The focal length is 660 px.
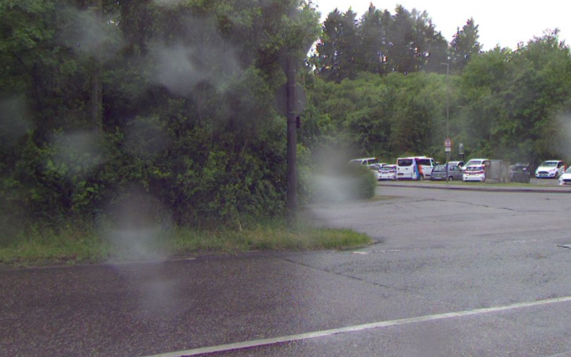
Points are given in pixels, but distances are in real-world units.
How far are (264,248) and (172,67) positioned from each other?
3309mm

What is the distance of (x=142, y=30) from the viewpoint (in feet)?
43.1

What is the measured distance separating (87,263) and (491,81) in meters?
73.9

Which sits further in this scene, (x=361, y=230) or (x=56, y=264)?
(x=361, y=230)

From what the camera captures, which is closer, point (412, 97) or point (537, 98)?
point (537, 98)

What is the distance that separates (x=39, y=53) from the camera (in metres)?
8.98

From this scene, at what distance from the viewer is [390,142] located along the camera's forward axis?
3050 inches

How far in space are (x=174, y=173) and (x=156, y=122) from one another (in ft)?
2.90

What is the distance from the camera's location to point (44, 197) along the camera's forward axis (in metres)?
10.5

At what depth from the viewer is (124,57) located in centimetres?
1219

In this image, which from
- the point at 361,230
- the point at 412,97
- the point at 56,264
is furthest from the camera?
the point at 412,97

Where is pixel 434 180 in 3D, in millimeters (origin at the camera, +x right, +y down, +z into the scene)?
(9893, 99, 44182)

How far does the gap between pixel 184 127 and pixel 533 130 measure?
60.1 metres

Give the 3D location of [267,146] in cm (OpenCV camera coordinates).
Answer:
(-34, -57, 1230)

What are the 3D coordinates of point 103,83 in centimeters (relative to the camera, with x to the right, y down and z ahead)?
(-324, -161, 1157)

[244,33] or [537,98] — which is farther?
[537,98]

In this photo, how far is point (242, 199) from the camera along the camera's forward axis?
11.6 metres

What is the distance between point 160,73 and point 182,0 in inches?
77.2

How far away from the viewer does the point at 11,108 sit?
1007cm

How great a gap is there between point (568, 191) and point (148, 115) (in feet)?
79.9

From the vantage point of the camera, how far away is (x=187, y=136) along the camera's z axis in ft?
36.7

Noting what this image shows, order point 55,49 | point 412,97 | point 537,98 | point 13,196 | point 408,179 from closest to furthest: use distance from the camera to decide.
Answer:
point 55,49, point 13,196, point 408,179, point 537,98, point 412,97

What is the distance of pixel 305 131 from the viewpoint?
3170 cm
